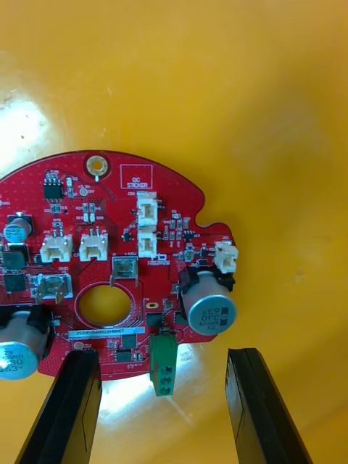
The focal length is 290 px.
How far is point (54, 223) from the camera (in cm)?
8.7
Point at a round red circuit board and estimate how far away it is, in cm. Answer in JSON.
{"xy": [123, 217], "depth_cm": 9.0}
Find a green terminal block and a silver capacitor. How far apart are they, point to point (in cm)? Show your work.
Green terminal block: pixel (164, 362), depth ≈ 10.2 cm
Silver capacitor: pixel (210, 307), depth ≈ 8.7 cm
Difference in the image plane ≈ 2.8 cm
Depth difference = 10.2 - 8.7 = 1.5 cm
Distance = sqrt(difference in the image plane^2 + depth difference^2) = sqrt(2.8^2 + 1.5^2) = 3.2 cm
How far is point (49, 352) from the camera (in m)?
0.099
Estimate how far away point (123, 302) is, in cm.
10.9
